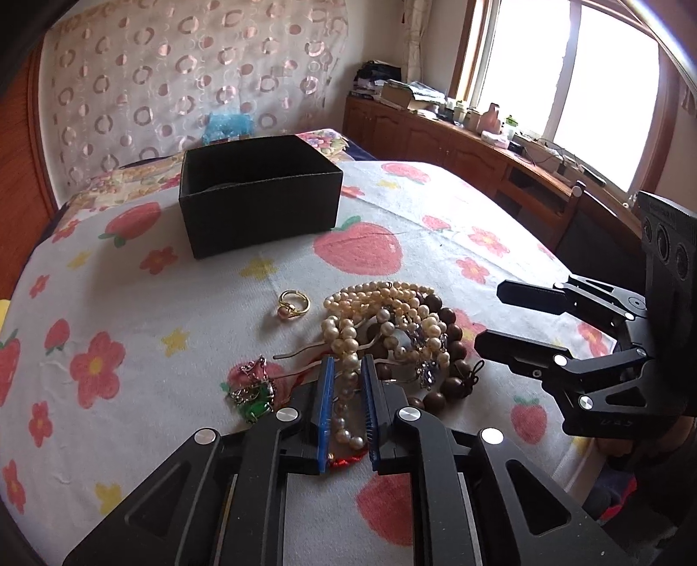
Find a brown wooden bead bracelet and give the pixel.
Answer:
[453, 330]

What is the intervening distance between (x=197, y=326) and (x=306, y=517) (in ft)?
0.413

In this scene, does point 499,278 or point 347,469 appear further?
point 499,278

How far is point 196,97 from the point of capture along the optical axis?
1.255 m

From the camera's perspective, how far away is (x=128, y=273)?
0.167m

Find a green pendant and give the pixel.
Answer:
(257,407)

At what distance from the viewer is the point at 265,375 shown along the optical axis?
0.447 ft

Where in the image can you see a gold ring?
[294,303]

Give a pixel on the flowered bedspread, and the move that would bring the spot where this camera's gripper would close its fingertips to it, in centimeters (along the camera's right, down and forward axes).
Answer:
(130, 304), offset (-15.9, -2.8, 1.8)

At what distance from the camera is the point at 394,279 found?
0.204m

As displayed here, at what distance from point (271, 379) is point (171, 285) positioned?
10.9cm

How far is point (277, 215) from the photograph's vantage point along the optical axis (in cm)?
19.8

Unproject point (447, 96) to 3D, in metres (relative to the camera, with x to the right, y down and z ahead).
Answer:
(0.719, -1.440, 1.441)

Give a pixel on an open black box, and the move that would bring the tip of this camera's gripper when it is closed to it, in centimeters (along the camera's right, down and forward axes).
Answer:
(261, 217), offset (-6.6, -9.5, 6.1)

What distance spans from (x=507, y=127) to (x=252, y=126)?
1743mm

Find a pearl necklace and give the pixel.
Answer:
(384,304)

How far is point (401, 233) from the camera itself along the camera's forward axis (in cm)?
25.1

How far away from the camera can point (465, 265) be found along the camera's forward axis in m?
0.234

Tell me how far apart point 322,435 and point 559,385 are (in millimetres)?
108

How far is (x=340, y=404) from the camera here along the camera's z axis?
125 millimetres

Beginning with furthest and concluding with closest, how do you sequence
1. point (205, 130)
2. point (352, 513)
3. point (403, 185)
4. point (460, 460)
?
point (205, 130) > point (403, 185) > point (352, 513) > point (460, 460)

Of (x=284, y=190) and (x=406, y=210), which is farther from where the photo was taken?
(x=406, y=210)

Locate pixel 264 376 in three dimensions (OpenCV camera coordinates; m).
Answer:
(-0.045, 0.044, 0.136)
